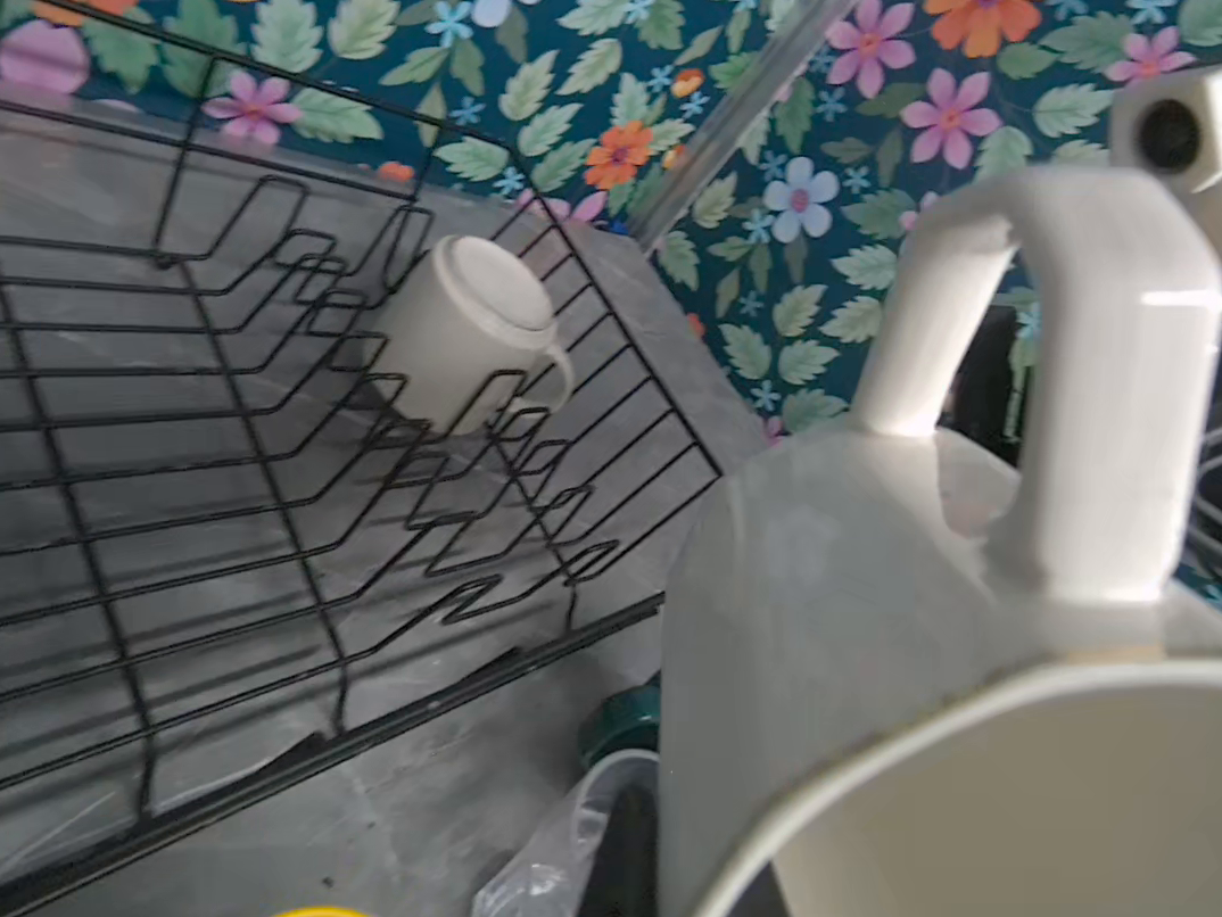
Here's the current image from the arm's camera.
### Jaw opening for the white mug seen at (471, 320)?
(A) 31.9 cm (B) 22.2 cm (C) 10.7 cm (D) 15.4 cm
C

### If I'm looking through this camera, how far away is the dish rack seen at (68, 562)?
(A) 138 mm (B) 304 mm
B

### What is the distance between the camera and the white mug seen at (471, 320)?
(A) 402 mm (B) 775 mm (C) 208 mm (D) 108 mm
A

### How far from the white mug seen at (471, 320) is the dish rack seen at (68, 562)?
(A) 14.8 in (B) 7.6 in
B

